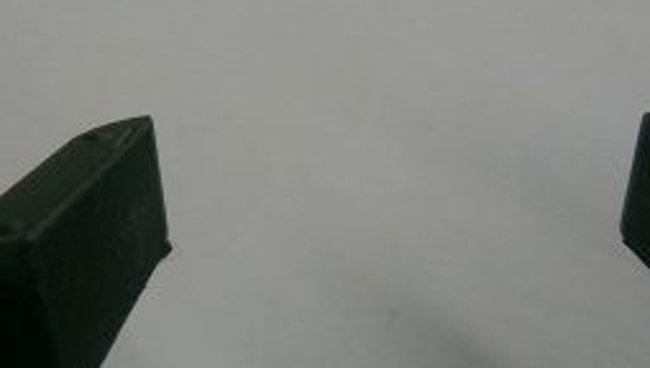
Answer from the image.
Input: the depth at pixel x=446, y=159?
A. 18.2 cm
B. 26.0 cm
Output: A
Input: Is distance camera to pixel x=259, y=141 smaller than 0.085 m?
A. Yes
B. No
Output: B
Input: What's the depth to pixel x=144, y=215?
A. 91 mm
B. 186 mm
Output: A
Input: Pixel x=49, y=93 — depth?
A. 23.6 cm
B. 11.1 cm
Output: A
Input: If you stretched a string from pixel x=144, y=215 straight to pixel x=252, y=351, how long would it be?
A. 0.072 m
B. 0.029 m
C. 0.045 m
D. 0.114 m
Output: A
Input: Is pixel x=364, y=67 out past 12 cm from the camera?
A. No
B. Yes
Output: B
